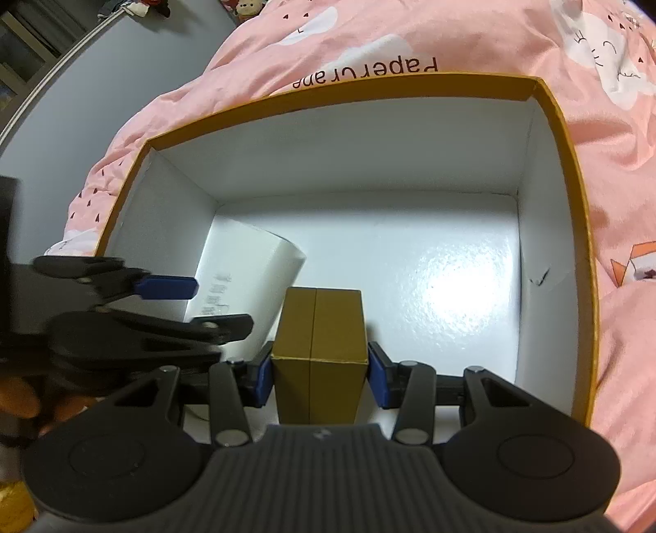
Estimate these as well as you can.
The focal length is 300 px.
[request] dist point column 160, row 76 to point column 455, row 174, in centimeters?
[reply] Around 160.8 centimeters, point to point.
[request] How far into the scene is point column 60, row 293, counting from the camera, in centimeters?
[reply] Roughly 14.3 centimeters from the viewpoint.
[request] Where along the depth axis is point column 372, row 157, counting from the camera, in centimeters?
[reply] About 20.5 centimeters from the camera.
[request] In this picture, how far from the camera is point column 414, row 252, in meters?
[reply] The depth is 0.222 meters.
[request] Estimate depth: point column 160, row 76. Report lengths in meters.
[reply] 1.141 meters or so.
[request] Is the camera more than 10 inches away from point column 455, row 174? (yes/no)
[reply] No.
